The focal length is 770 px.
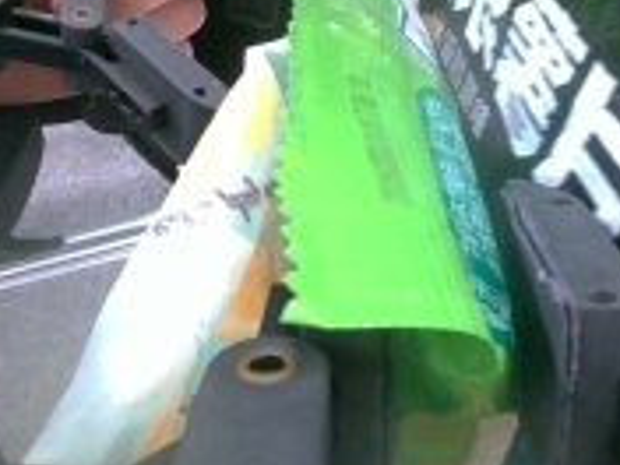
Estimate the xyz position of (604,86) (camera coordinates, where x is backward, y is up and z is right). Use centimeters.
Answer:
(-9.9, 2.0, 4.0)

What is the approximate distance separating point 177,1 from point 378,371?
199 mm

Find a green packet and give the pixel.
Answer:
[378, 181]

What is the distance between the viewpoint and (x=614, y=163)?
0.079m

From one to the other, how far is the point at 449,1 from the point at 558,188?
69mm

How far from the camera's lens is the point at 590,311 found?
7.1 centimetres

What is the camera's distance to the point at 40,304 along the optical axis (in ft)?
4.382

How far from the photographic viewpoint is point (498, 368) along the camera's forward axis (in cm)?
8.0

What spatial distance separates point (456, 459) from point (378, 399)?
16 mm

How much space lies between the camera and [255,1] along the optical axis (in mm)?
253

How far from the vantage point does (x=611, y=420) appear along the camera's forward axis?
7.5 centimetres

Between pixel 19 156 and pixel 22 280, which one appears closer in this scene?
pixel 19 156

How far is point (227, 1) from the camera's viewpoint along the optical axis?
0.259 metres

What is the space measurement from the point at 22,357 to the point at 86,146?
534 mm

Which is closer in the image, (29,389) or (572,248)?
(572,248)

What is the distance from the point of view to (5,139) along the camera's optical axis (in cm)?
28.9

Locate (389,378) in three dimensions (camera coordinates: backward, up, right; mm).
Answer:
(-80, -15, 8)

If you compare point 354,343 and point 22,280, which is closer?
point 354,343
